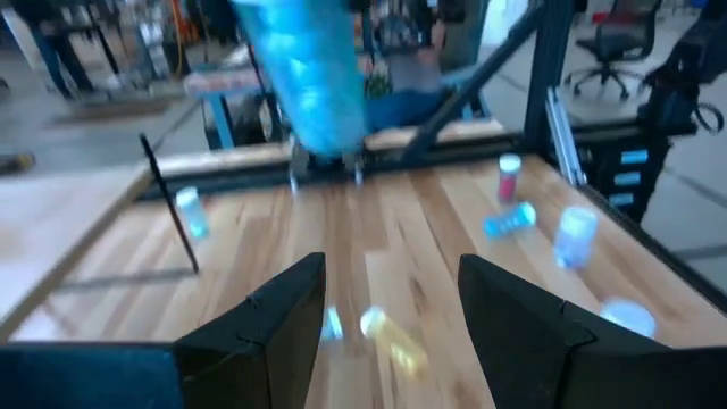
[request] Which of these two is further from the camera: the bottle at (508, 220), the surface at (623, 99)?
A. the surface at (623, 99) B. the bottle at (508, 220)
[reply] A
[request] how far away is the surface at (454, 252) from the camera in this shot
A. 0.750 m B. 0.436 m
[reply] B
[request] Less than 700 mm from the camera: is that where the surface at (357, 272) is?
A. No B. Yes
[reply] B
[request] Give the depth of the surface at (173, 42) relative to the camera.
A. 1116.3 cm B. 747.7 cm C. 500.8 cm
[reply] C
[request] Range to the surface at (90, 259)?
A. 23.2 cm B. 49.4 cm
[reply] B
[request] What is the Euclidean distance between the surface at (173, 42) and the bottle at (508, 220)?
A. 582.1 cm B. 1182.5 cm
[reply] A
